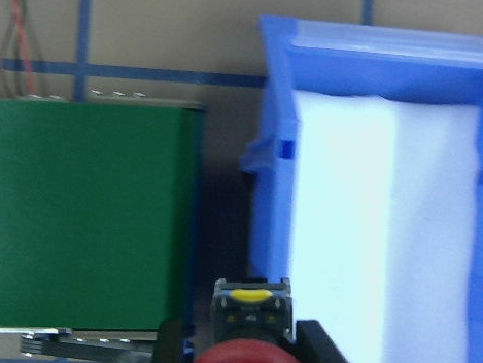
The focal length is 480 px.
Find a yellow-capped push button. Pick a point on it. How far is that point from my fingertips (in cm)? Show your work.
Where the fingertips would meet: pixel (241, 351), depth ≈ 16.0 cm
Yellow-capped push button: pixel (240, 294), depth ≈ 16.8 cm
Forward = object depth - fingertip depth = 16.8 - 16.0 = 0.8 cm
Right of the fingertips ≈ 0.0 cm
Down from the fingertips ≈ -1.7 cm
Distance = sqrt(forward^2 + right^2 + down^2) = sqrt(0.8^2 + 0.0^2 + (-1.7)^2) = 1.9 cm
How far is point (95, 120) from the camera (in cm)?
31.3
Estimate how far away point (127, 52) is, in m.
0.387
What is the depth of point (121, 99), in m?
0.385
